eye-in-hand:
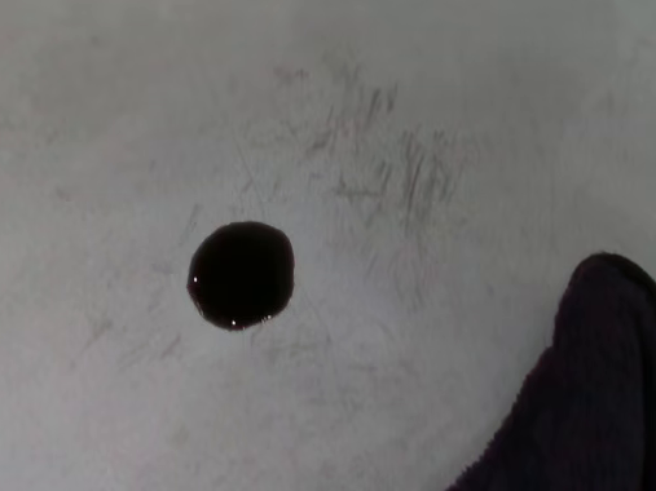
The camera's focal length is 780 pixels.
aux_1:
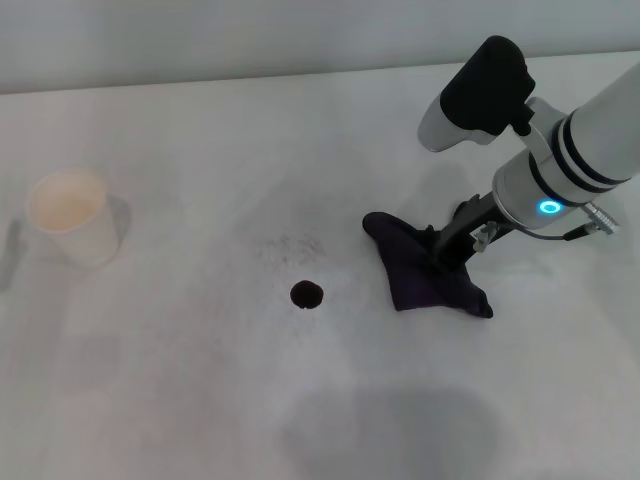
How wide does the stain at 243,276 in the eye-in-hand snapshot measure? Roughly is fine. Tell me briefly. Around 30 mm, I'd say.
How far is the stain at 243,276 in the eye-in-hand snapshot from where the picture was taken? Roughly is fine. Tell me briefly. The camera is 227 mm from the stain at 243,276 in the eye-in-hand snapshot.
